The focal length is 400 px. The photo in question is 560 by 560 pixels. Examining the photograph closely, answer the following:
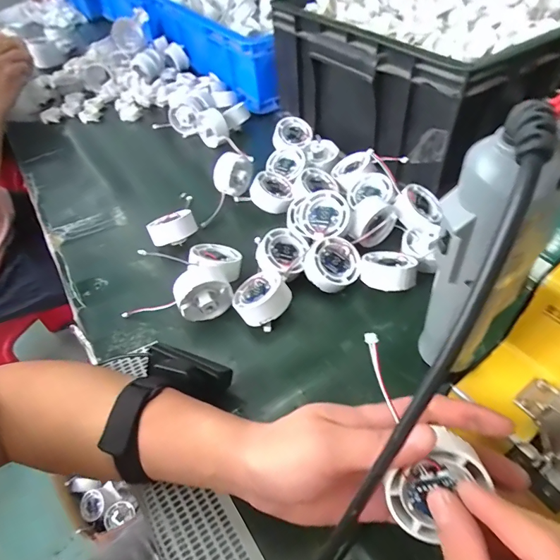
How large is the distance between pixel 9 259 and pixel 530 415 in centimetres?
86.6

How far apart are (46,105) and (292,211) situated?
2.210 feet

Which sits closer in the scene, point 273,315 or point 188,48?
point 273,315

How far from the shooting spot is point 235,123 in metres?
0.646

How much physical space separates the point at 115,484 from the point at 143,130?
0.722 m

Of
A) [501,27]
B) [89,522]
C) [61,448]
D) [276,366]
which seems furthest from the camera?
[89,522]

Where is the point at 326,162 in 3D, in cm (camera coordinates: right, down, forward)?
(6.5, -16.4, 55.7)

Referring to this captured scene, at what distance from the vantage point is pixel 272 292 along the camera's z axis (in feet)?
1.228

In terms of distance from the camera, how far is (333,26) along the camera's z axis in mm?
493

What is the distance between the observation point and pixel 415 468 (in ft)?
0.701

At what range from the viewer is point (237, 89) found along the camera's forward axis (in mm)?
729

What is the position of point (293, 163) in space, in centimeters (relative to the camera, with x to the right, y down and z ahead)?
(1.9, -16.0, 54.5)

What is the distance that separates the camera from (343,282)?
1.335ft

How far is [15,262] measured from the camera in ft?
2.545

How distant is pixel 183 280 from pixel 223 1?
73.3cm

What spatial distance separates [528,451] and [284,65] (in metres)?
0.613

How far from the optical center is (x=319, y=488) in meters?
0.208

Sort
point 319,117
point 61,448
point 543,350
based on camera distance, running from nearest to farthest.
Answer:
point 543,350, point 61,448, point 319,117

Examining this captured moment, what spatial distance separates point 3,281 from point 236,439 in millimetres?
743

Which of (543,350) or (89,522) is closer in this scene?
(543,350)

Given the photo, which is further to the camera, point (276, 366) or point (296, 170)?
point (296, 170)

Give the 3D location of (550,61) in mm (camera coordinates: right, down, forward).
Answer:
(296, -239, 435)

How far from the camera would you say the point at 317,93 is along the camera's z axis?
22.83 inches
